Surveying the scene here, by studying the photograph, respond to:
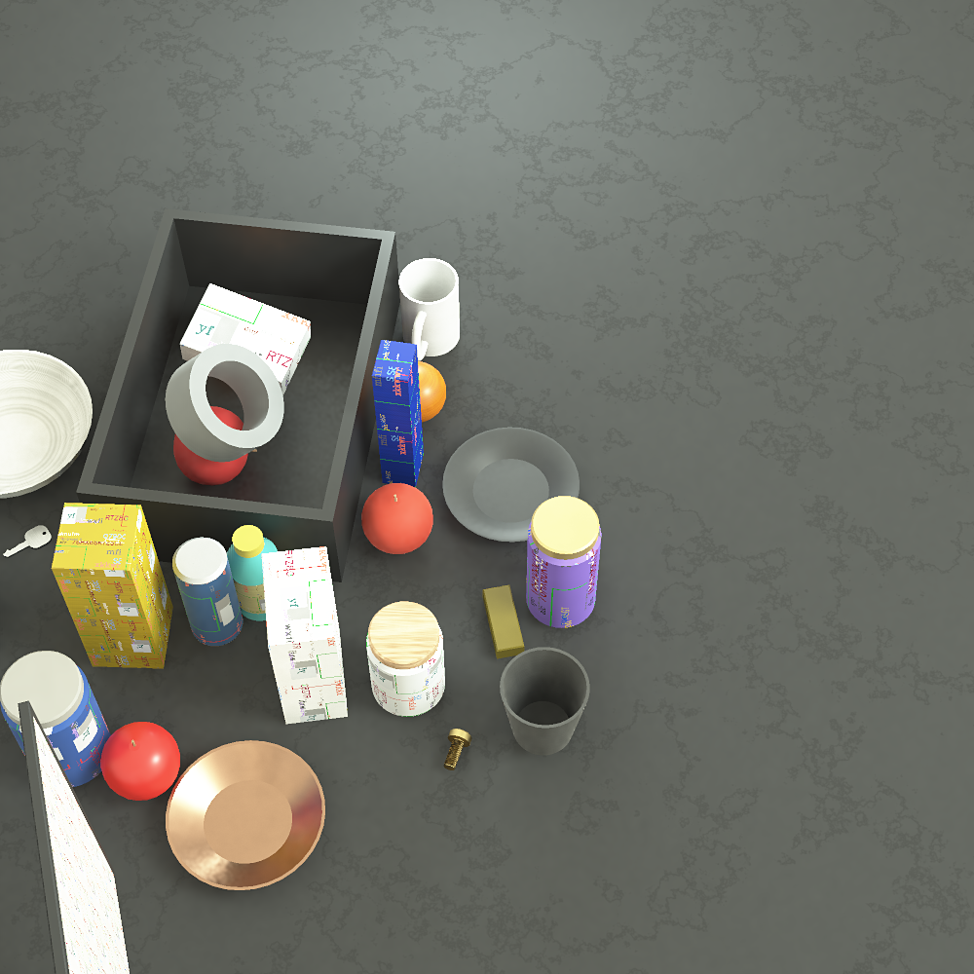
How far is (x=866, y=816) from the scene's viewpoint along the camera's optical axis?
5.556 ft

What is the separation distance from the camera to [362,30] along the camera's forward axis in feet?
7.512

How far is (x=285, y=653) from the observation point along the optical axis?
1627mm

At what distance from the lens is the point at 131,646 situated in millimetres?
1745

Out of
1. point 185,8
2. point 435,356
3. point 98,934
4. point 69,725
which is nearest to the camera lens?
point 98,934

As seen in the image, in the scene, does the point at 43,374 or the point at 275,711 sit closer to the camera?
the point at 275,711

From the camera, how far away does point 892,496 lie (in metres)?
1.893

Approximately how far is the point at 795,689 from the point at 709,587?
141 mm

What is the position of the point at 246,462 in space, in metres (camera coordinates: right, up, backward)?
(-0.261, 0.027, -1.918)

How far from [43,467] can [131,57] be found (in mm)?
636

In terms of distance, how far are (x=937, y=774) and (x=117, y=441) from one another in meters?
0.894

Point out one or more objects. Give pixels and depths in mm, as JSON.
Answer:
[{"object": "bottle", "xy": [249, 570], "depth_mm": 1738}]

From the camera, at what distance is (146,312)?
1.890 metres

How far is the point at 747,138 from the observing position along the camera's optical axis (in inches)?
85.87

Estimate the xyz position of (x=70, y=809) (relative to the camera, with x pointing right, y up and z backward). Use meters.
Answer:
(-0.316, -0.245, -1.339)

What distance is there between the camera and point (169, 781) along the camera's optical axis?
1.679 meters

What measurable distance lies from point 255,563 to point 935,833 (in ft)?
2.317

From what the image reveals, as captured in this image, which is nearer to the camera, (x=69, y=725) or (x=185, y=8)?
(x=69, y=725)
